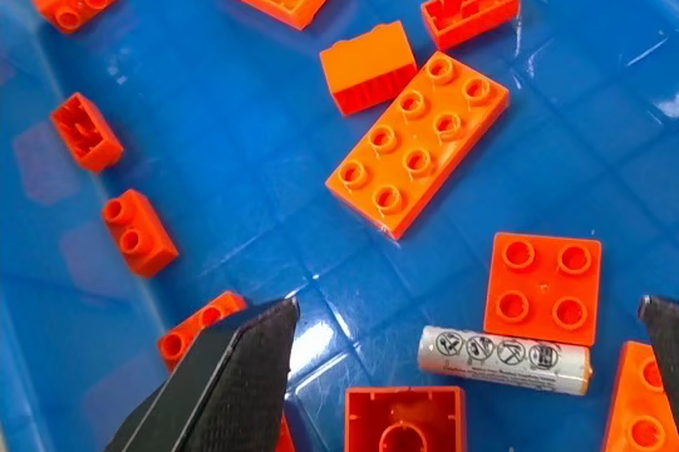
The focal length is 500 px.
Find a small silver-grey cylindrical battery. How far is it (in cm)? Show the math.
Location: (529, 363)
Edge pixels: (418, 349), (591, 372)
Span in pixels = √((591 - 418)² + (372 - 349)²) = 175 px
Real span ≈ 4.7 cm
Distance from the camera = focal length · real span / span in pixels = 500 · 4.7 / 175 = 13.4 cm
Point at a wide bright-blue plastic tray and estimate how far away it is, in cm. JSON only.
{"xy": [631, 142], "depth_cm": 16.0}
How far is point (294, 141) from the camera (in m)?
0.18
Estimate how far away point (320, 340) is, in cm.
16.1
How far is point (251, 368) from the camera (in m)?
0.08
